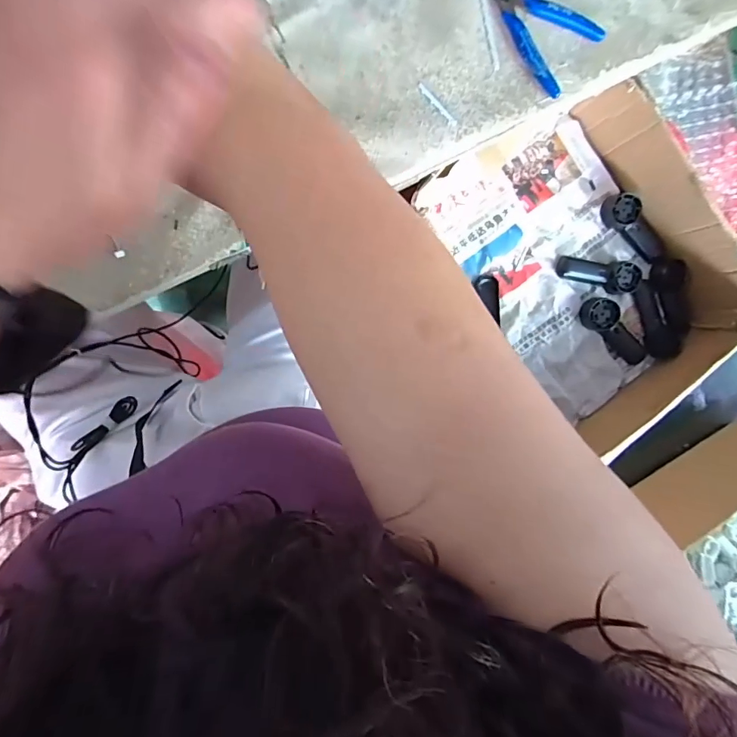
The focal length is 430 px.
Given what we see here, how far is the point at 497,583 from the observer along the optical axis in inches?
5.09

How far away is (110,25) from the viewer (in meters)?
0.148

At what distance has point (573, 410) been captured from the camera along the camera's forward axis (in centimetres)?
79.8

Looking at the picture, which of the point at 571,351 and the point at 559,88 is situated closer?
the point at 559,88

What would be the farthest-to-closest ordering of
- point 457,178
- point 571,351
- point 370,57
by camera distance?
point 571,351, point 457,178, point 370,57

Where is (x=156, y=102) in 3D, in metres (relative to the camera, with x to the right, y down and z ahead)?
(-0.077, -0.097, 0.153)

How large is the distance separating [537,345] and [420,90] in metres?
0.524

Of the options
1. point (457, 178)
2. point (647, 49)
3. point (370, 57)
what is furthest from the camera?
point (457, 178)

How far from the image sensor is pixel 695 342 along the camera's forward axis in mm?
808

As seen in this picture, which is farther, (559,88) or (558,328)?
(558,328)

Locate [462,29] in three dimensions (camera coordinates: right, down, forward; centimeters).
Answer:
(9.0, -32.7, 41.2)

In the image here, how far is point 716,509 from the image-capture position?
3.580ft

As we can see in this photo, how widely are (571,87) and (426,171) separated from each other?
0.564 ft

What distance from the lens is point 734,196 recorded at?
944 millimetres

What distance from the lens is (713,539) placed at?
3.409 ft

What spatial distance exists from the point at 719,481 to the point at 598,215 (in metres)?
0.769

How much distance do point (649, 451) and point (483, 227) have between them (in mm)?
1112

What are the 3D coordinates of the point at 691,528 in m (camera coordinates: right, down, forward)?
(0.838, 0.414, 1.153)

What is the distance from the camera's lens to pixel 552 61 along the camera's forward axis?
0.427 m

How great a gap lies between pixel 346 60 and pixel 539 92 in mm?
193

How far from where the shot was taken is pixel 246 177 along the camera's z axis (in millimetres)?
174

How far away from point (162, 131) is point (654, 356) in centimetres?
91.4

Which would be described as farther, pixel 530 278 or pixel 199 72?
pixel 530 278
